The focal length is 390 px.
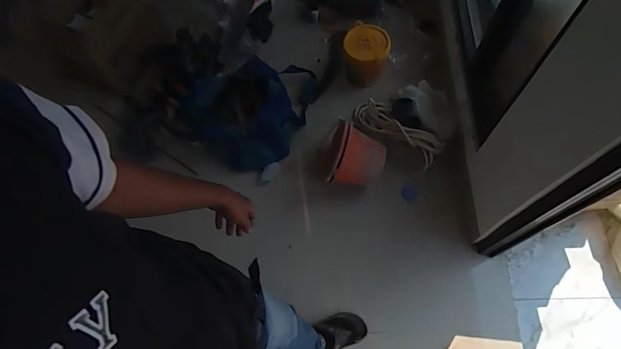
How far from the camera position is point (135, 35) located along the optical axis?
170.8cm

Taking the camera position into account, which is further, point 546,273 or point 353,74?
point 353,74

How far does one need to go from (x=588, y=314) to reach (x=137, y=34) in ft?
6.735

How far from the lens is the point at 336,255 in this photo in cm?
148.5

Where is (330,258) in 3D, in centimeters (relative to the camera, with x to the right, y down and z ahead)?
(7.4, 31.6, 147.7)

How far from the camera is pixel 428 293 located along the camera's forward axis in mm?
1412

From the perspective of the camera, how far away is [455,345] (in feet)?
4.264

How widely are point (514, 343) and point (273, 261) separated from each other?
0.853 metres

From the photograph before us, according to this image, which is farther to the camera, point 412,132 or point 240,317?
point 412,132

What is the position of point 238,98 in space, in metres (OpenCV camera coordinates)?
(-0.287, -0.304, 1.567)

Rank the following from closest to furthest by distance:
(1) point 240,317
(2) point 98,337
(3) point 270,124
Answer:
1. (2) point 98,337
2. (1) point 240,317
3. (3) point 270,124

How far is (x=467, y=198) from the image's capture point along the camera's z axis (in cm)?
141.9

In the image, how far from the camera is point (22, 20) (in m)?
1.582

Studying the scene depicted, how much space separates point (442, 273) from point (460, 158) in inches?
16.45

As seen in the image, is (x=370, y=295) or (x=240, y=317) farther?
(x=370, y=295)

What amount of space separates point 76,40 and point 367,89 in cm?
123.9

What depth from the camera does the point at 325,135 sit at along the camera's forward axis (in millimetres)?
1523

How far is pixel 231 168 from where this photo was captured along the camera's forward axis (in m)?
1.591

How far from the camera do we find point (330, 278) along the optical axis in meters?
1.472

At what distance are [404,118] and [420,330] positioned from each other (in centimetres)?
79.0

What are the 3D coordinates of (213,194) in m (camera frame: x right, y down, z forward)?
(-0.161, 0.033, 0.654)

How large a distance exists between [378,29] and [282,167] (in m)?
0.666

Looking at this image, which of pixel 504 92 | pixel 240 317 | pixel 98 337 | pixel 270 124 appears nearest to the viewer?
pixel 98 337
